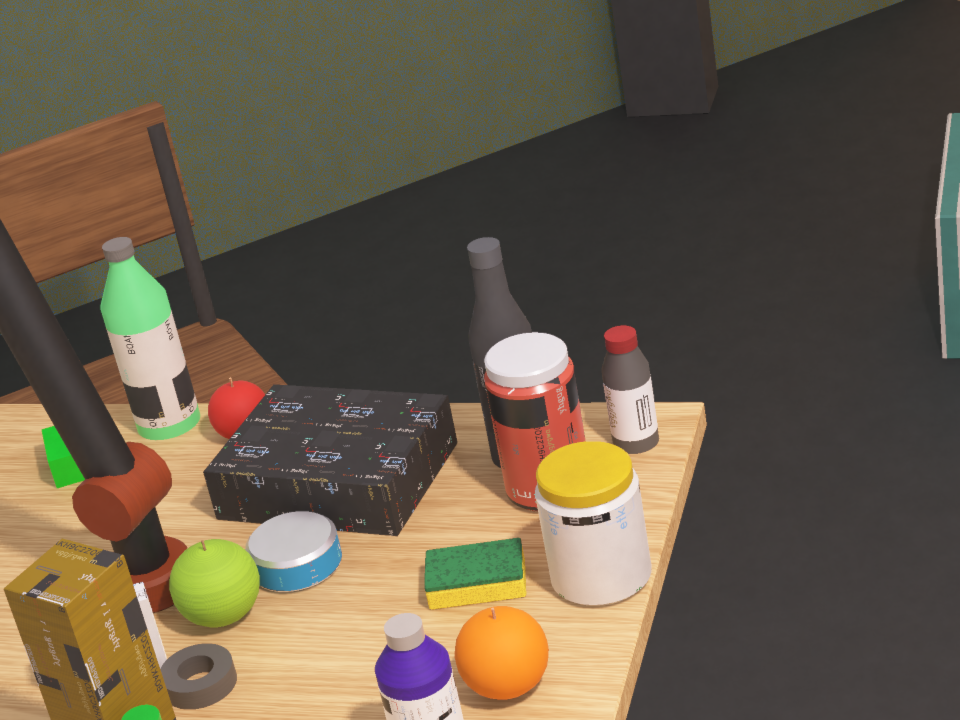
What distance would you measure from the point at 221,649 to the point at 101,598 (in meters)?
0.226

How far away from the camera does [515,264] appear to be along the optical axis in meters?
4.217

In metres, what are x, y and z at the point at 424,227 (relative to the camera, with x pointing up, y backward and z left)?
(0.302, -4.444, 0.127)

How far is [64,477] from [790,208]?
2539 millimetres

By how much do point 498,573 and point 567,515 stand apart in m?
0.106

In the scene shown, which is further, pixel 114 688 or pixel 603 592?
pixel 603 592

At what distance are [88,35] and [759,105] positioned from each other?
1.612 meters

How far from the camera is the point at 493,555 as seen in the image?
172.0 centimetres

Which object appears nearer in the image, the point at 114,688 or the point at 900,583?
the point at 114,688

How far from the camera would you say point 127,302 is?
1.958m

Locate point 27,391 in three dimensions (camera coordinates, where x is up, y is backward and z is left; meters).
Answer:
(-0.051, -3.128, 0.726)

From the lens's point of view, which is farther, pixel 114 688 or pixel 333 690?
pixel 333 690

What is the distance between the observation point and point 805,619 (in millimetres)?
3043

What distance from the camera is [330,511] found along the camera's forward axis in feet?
5.996

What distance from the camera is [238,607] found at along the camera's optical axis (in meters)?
1.711

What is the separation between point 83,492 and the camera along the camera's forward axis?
5.647ft

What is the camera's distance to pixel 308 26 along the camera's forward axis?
4379 mm
